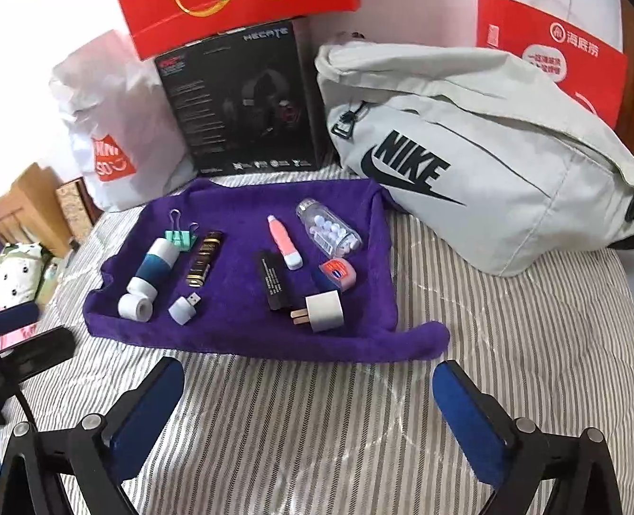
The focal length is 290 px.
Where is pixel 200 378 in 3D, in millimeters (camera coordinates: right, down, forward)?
(-106, 109, 236)

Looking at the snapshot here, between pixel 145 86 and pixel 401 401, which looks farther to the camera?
pixel 145 86

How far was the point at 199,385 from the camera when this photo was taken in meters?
0.231

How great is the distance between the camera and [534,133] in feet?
0.558

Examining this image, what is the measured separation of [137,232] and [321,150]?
0.950 ft

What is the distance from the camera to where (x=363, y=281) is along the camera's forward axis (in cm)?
27.8

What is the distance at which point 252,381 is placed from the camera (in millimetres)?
230

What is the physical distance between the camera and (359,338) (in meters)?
0.205

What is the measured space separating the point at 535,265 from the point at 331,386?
0.261m

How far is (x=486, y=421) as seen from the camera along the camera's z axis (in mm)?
65

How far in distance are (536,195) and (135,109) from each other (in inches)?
18.95

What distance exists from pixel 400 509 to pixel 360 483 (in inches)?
1.48

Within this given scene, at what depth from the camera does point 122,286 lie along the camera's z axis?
302mm

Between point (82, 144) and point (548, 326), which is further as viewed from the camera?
point (82, 144)

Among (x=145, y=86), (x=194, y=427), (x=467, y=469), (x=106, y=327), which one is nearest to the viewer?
(x=467, y=469)

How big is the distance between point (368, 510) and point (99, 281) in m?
0.436

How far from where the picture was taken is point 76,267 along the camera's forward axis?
37.6cm

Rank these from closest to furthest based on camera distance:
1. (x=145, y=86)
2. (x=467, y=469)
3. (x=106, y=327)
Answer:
(x=467, y=469), (x=106, y=327), (x=145, y=86)

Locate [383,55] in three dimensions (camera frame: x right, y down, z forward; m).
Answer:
(0.069, -0.210, 0.244)

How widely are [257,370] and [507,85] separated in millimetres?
347

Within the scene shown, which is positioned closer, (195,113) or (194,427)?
(194,427)

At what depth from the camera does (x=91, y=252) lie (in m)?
0.393

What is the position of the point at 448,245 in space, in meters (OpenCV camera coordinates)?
(0.145, -0.014, 0.301)
